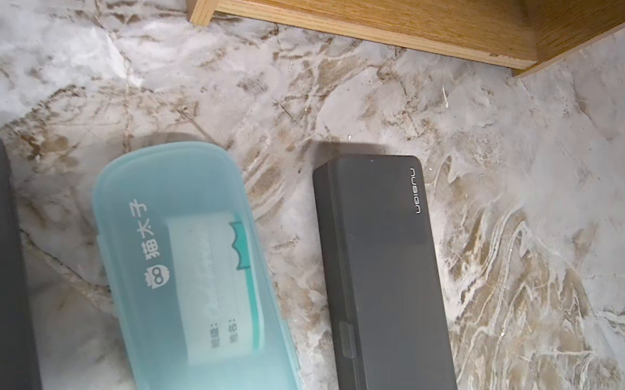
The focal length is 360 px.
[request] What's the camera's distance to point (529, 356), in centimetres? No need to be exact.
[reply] 31
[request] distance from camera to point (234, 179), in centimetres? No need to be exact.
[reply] 18
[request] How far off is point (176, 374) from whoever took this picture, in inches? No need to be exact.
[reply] 6
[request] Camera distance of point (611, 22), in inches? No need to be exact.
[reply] 12
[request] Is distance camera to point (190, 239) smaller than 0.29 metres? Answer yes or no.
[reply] Yes
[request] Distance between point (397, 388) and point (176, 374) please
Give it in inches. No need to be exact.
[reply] 5
